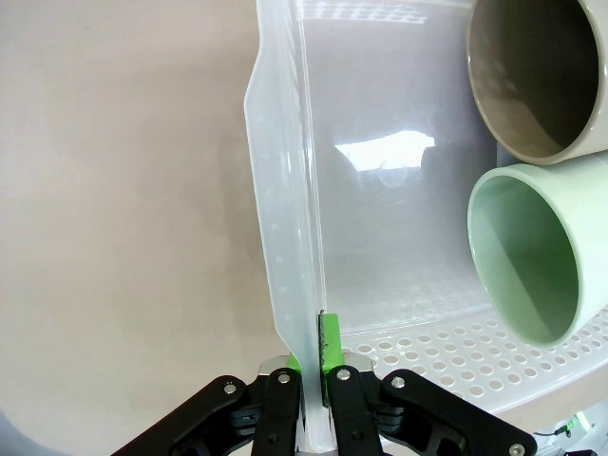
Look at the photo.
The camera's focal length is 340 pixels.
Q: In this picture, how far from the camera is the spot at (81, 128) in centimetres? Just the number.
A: 15.6
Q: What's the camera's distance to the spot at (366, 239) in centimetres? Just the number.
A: 19.5
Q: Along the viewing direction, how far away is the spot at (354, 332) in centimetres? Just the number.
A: 21.7
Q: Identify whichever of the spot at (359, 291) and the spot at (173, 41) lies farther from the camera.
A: spot at (359, 291)
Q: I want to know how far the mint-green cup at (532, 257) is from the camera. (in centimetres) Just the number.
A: 16.5
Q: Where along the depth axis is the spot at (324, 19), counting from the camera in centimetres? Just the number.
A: 15.0
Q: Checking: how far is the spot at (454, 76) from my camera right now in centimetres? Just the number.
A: 16.7
